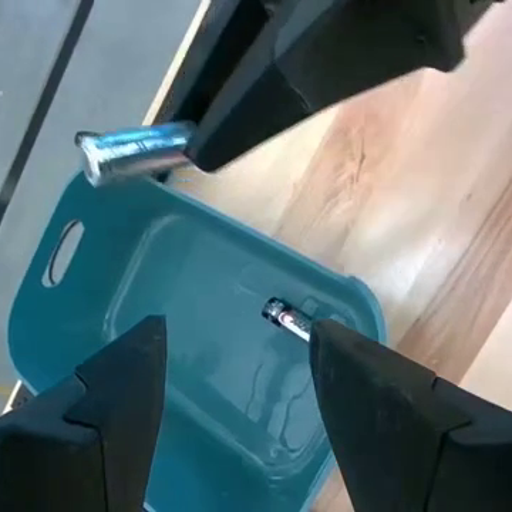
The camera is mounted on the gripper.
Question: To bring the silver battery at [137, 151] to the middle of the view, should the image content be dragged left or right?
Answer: right

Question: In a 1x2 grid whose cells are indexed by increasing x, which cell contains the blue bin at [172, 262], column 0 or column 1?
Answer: column 0

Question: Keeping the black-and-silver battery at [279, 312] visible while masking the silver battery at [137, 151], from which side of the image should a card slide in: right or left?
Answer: left

